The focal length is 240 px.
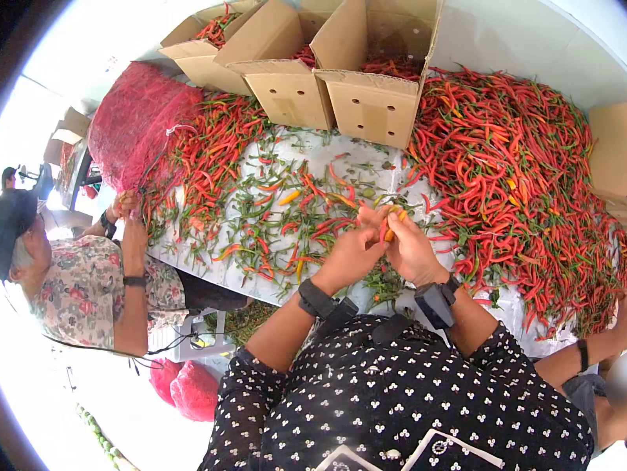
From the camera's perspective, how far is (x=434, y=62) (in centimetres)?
47.7

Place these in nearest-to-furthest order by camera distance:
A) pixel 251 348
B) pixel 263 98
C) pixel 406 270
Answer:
1. pixel 251 348
2. pixel 406 270
3. pixel 263 98

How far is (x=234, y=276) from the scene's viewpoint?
520mm

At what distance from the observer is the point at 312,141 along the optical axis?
52.3 centimetres

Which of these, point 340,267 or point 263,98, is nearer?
point 340,267

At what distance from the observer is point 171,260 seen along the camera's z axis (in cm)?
56.8

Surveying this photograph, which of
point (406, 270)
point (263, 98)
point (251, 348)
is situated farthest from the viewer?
point (263, 98)

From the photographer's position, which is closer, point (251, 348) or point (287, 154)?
point (251, 348)

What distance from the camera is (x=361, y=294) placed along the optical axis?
1.462 feet

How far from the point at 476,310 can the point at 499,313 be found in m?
0.195

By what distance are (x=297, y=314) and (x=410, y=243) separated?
0.613 feet

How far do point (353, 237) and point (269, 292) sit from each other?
0.241m

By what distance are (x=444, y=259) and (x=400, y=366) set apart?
0.312 meters

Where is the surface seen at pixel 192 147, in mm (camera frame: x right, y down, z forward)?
(-337, -241, 572)

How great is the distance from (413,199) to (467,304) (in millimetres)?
247

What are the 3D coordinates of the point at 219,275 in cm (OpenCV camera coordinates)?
(-22.1, 8.9, 52.9)

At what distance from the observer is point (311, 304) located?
1.045 feet

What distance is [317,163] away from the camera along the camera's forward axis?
513 mm

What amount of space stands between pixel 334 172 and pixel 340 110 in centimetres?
13.6

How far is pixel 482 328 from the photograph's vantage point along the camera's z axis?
26.4 centimetres

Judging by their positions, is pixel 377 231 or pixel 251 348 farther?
pixel 377 231

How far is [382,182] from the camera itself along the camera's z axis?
1.540 feet

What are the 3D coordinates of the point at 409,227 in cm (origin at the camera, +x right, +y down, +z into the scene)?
(14.0, -1.3, 33.5)
